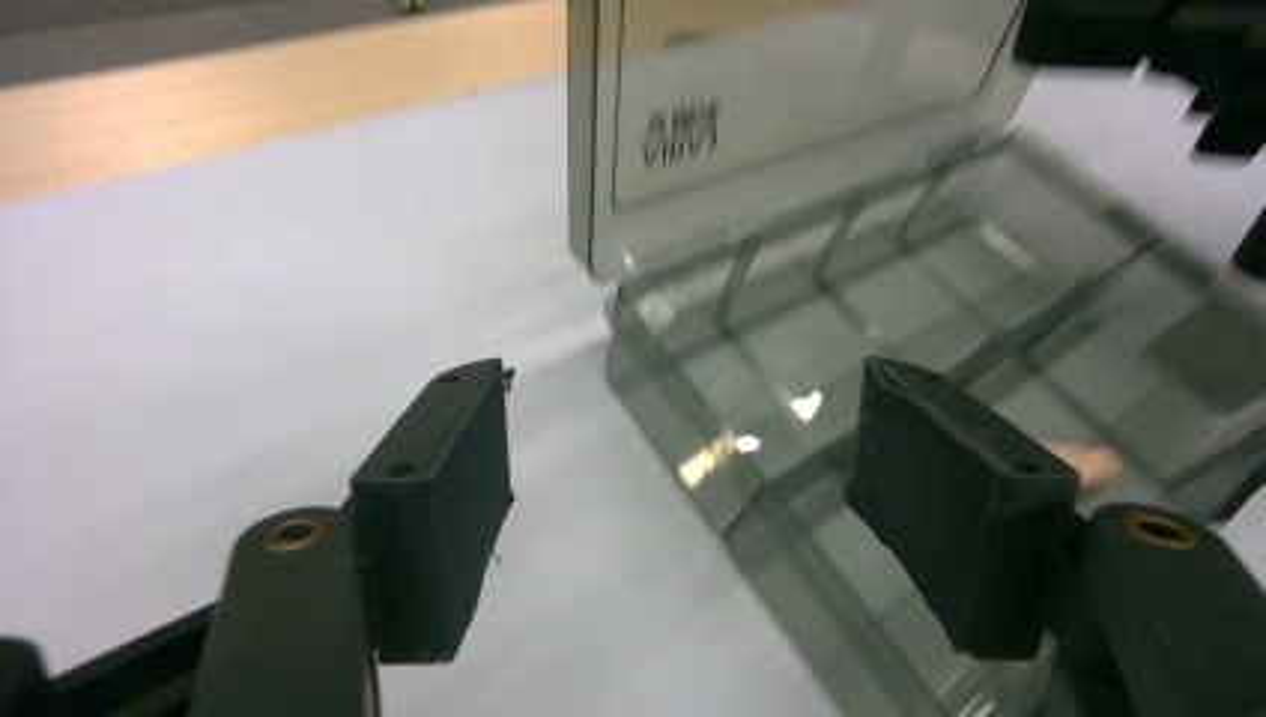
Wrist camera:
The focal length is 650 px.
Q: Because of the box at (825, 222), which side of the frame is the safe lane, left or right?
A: left
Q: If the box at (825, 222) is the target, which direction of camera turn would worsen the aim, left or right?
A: left
